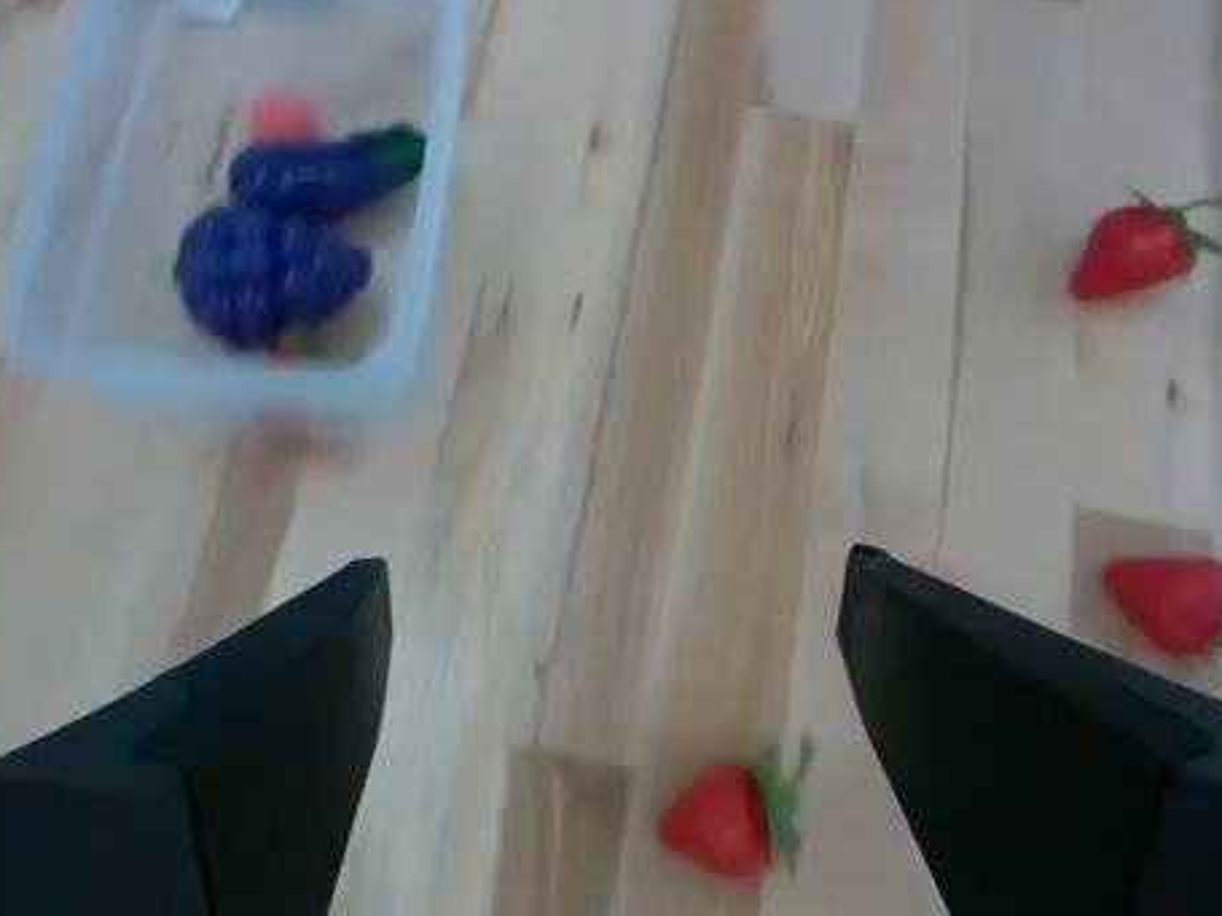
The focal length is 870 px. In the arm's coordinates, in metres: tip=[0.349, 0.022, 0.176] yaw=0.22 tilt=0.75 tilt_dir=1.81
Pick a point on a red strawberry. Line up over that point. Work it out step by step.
Red strawberry: pixel (1180, 594)
Where the gripper would land: (576, 727)
Gap right in the picture ≈ 0.185 m
Gap up in the picture ≈ 0.033 m
Picture right, in the arm's axes = (cos(yaw), sin(yaw)) = (cos(0.22), sin(0.22)) = (0.976, 0.218)
Picture up, in the arm's axes = (-sin(yaw), cos(yaw)) = (-0.218, 0.976)
Move = gap right × picture right + gap up × picture up = 0.185 × (0.976, 0.218) + 0.033 × (-0.218, 0.976) = (0.173, 0.073) m
New position = tip + move = (0.349, 0.022) + (0.173, 0.073) = (0.522, 0.095) m
Length of the move = √(0.173² + 0.073²) = 0.188 m
Lined up before the move (within 0.02 m)? 0.188 ≥ 0.02, so no
